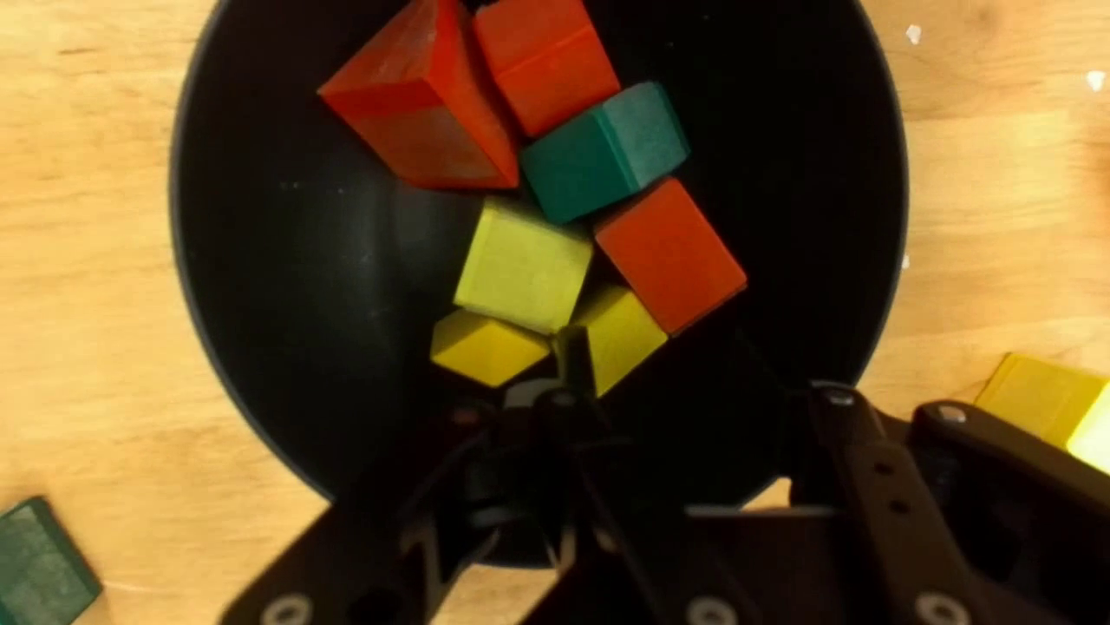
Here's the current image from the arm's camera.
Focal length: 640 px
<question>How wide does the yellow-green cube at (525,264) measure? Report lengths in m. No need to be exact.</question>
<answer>approximately 0.03 m</answer>
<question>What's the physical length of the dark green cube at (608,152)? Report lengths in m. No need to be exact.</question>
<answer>approximately 0.04 m</answer>
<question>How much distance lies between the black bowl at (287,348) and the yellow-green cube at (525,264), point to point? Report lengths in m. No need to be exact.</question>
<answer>approximately 0.07 m</answer>
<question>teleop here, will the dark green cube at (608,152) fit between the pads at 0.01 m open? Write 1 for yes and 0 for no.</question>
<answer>0</answer>
